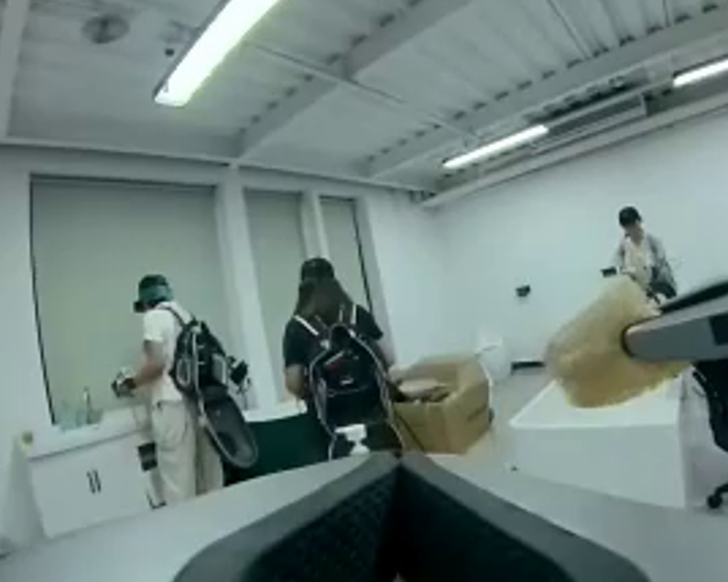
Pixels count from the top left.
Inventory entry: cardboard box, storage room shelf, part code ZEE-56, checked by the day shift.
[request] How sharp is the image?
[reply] Rather soft and blurry
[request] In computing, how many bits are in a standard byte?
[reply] Eight bits
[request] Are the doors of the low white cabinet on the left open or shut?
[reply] Shut
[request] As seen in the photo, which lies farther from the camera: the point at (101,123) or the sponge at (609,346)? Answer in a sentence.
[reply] Comparing the point at (101,123) with the sponge at (609,346), the object at greater depth is the point at (101,123).
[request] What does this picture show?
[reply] Three people in caps or headgear, two of them wearing backpacks, are standing in a white room with a cardboard box, while a yellowish spongy object and dark gripper parts appear in the foreground.
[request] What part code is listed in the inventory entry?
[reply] The part code listed is ZEE-56.
